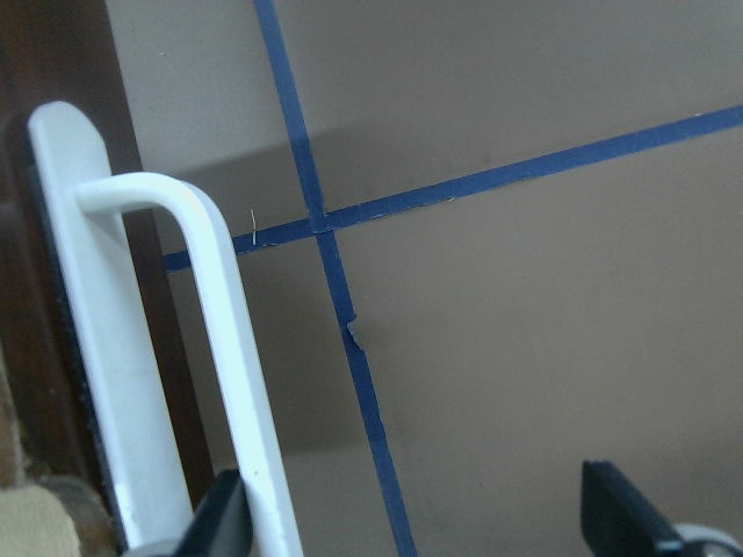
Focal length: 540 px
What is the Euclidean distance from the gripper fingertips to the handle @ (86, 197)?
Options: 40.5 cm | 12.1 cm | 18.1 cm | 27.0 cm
12.1 cm
